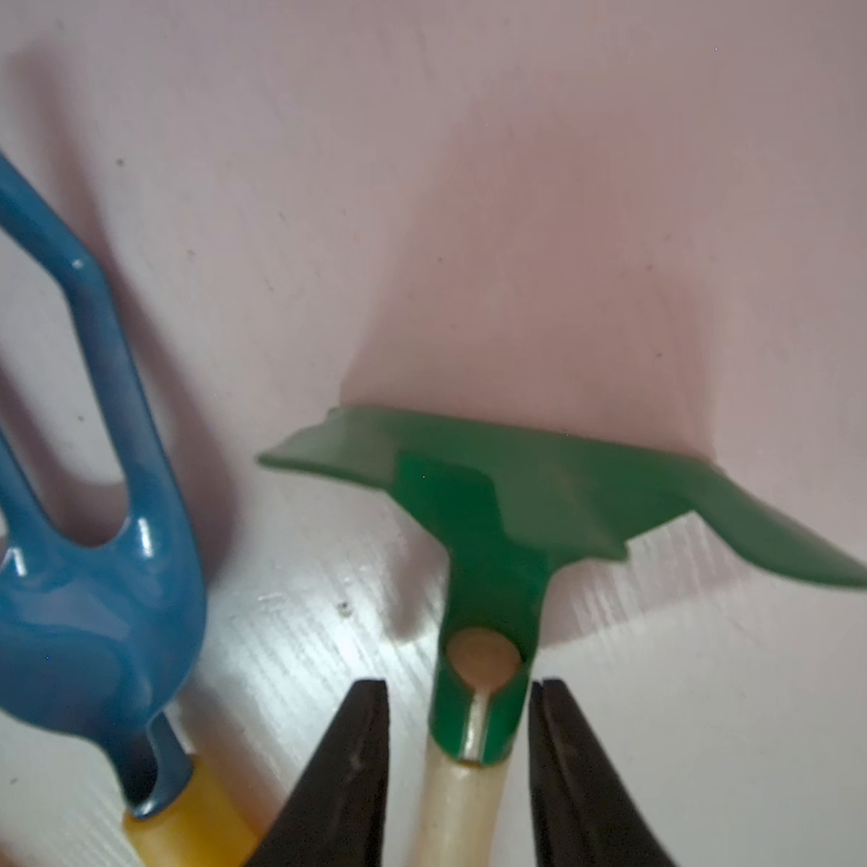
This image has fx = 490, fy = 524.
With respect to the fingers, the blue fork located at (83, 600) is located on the left.
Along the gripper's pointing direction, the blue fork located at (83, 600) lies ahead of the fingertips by 13 mm.
